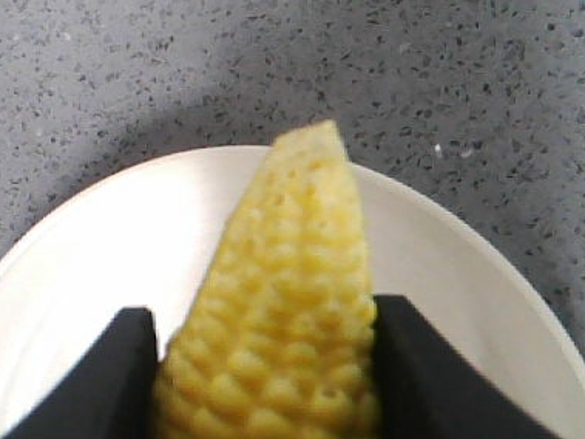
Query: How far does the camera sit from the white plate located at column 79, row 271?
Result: 23.1 cm or so.
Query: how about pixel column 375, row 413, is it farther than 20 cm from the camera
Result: nope
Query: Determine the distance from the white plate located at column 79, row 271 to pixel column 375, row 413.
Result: Straight line: 14.5 cm.
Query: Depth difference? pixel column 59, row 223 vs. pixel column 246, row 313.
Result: I'd say 11.9 cm.
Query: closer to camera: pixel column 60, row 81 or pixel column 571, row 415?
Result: Going with pixel column 571, row 415.
